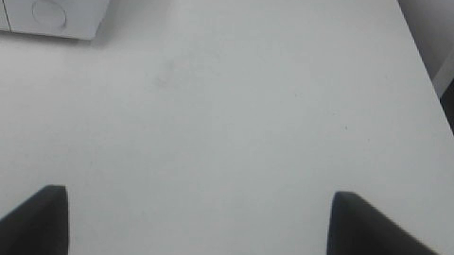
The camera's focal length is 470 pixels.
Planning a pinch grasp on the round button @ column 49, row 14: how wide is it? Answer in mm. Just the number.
35
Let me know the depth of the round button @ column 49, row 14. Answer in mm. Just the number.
506
